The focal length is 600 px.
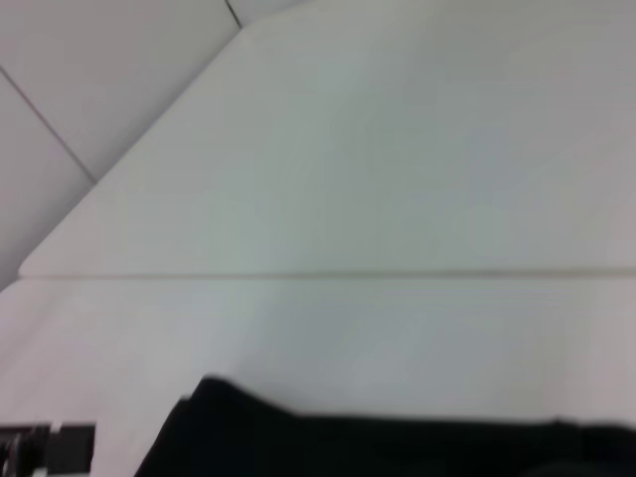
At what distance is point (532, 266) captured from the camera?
35.7 centimetres

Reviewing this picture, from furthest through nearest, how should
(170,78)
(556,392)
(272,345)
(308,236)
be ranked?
1. (170,78)
2. (308,236)
3. (272,345)
4. (556,392)

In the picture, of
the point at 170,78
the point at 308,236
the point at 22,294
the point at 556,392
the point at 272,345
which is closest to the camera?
the point at 556,392

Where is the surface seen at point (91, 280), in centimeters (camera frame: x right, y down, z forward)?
(-23.3, 4.1, 61.1)

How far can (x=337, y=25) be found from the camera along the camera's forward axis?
0.846m

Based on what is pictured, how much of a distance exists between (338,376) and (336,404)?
0.80 inches

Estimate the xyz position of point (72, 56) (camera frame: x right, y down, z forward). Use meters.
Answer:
(-0.338, -0.248, 0.818)

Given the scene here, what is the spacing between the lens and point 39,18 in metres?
0.780

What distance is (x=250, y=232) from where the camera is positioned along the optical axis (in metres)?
0.536

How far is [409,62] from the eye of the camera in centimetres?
64.4

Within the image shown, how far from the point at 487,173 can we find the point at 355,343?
16.5cm

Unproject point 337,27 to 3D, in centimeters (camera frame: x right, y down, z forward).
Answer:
(1.9, -29.5, 83.8)

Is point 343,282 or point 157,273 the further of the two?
point 157,273

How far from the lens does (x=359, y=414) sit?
334 mm

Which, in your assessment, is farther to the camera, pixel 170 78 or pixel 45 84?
pixel 170 78

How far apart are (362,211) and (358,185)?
0.129ft

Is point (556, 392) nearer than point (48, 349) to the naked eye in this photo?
Yes

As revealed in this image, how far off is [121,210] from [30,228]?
0.156 metres

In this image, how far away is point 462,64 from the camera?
1.918 ft

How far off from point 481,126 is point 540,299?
198 mm

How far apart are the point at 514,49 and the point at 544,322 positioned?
1.075 ft

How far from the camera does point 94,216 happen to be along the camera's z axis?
2.422 feet

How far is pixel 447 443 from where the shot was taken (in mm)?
292
